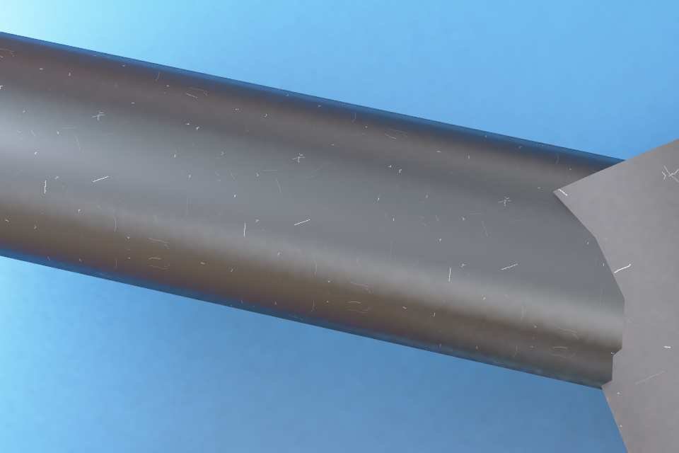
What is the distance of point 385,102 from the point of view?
0.89 meters

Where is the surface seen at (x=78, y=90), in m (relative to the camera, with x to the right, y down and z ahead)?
(-0.075, -0.039, 0.586)

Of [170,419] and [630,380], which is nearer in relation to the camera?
[630,380]

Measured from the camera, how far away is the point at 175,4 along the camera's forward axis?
0.89m

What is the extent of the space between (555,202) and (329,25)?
1.122ft

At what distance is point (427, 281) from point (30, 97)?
12.5 centimetres

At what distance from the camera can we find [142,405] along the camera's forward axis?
882 millimetres

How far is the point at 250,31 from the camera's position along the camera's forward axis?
89.0 centimetres

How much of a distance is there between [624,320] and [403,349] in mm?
329

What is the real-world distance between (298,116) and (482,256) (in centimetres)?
6.7

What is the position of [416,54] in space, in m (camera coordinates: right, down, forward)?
(0.034, -0.074, 0.889)

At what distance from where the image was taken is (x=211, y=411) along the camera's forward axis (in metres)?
0.88

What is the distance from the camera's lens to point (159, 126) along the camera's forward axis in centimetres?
57.9

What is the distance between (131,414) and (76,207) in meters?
0.31

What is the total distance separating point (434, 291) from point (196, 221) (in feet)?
0.23

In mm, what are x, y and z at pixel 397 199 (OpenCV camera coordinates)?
(16, -8, 566)

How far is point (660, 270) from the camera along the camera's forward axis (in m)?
0.55

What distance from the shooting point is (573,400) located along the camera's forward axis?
88.0 centimetres

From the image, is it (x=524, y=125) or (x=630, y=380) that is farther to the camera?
(x=524, y=125)

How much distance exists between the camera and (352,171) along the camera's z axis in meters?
0.57
